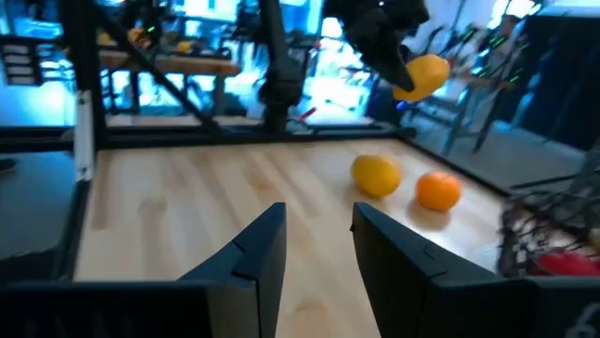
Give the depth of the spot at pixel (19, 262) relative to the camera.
about 31.4 cm

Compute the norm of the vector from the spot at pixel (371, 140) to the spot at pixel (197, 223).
about 56.4 cm

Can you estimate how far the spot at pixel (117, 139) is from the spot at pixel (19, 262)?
about 29.6 cm

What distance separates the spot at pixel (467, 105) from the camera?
about 335.1 cm

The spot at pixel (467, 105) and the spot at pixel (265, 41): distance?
about 335.4 cm

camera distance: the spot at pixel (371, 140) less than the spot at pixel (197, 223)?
no

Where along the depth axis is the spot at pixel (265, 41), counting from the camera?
about 63.7 cm

